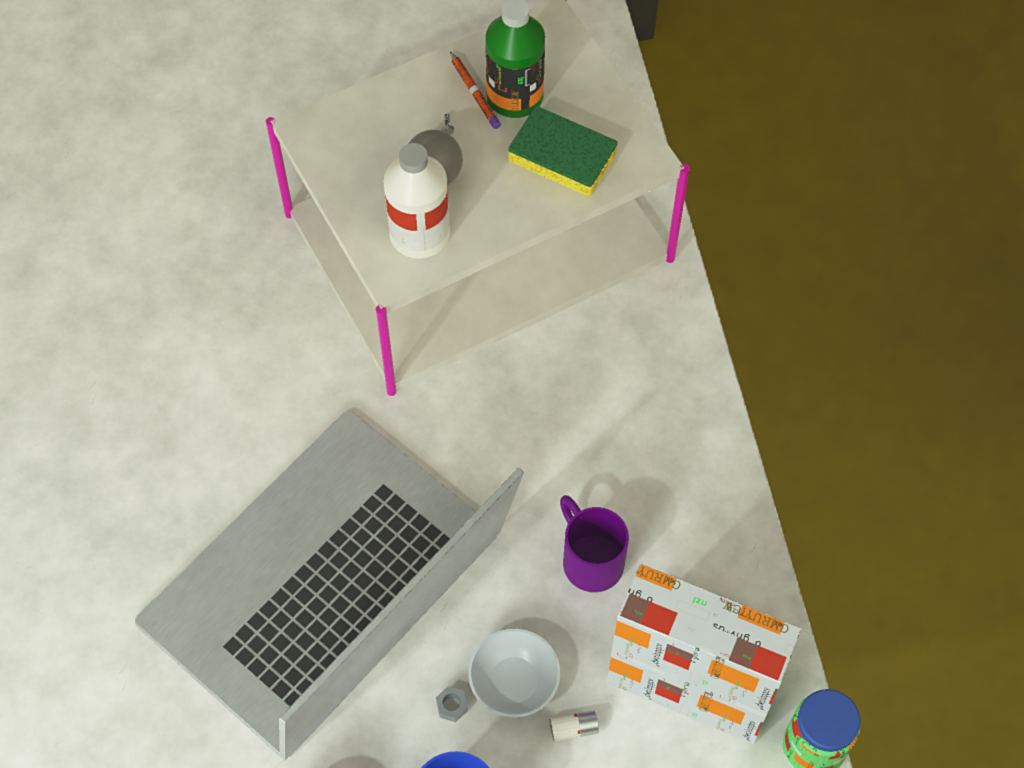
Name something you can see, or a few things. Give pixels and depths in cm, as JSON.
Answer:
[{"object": "mug", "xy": [593, 546], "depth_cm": 202.1}, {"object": "pen", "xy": [475, 91], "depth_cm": 205.9}]

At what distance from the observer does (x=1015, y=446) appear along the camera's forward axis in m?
2.982

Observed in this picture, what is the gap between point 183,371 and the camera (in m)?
2.128

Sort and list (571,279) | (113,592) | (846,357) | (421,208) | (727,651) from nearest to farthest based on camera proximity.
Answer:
1. (727,651)
2. (421,208)
3. (113,592)
4. (571,279)
5. (846,357)

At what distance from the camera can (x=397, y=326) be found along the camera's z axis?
213.9 centimetres

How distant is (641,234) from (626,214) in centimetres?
3.5

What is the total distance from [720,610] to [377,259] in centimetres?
55.4

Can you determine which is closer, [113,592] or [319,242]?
[113,592]

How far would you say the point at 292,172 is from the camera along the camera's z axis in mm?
2261

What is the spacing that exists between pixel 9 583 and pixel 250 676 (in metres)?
0.307

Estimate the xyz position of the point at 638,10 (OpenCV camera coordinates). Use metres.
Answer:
(0.237, -0.700, 3.287)

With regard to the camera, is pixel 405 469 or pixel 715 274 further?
pixel 715 274

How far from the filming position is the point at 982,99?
3314 millimetres

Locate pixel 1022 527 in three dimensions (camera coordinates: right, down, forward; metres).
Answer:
(0.848, 0.238, 2.914)

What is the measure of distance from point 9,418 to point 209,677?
420 mm

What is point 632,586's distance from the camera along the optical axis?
1.769 metres

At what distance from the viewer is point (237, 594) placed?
1.985 metres

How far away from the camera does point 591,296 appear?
2.177 m
